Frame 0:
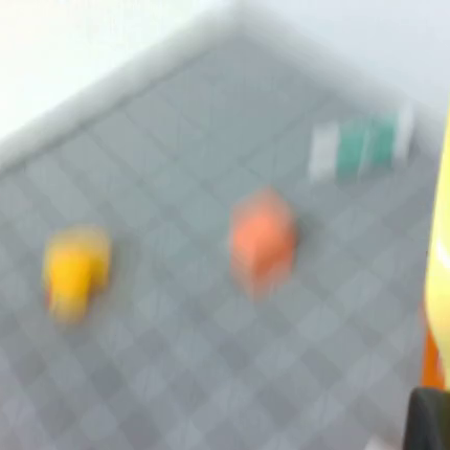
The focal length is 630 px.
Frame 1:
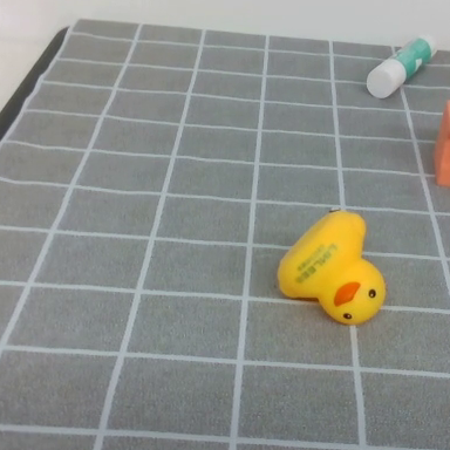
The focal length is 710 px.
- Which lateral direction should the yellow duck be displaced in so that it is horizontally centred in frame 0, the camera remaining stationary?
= right
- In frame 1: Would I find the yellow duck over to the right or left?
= right
